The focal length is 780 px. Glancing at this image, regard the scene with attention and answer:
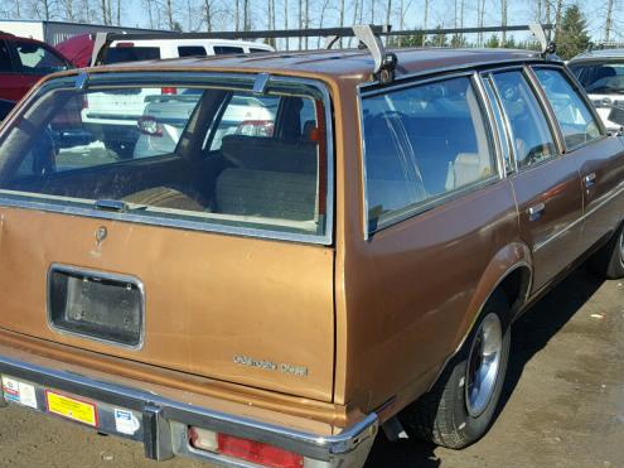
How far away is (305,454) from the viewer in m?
2.34

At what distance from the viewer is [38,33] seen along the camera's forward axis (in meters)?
21.6

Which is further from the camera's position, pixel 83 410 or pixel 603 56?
pixel 603 56

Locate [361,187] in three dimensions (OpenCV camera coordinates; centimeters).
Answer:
(16, -15, 257)

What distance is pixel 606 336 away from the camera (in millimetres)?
5044

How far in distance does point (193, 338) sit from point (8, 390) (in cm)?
83

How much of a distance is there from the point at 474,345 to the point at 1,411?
230 cm

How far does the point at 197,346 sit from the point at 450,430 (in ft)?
4.27

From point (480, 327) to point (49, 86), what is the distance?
212 centimetres

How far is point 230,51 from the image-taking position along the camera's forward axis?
13.2m

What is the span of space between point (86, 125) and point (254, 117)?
76 centimetres

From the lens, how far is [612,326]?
17.2 ft

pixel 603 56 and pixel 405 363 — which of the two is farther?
pixel 603 56

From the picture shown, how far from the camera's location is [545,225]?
390 cm

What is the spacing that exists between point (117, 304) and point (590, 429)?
2388 millimetres

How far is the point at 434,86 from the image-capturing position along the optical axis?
335cm

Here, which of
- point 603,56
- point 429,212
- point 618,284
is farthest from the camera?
point 603,56

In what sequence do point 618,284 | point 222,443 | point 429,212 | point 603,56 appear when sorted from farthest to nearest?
point 603,56 > point 618,284 > point 429,212 > point 222,443

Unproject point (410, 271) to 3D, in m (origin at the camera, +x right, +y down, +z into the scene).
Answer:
(0.33, 0.13, 2.67)

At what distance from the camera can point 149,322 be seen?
266 centimetres

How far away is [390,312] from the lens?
2552mm

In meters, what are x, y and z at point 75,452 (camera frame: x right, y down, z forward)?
(-1.07, 0.98, 3.45)

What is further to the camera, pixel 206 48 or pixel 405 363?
pixel 206 48
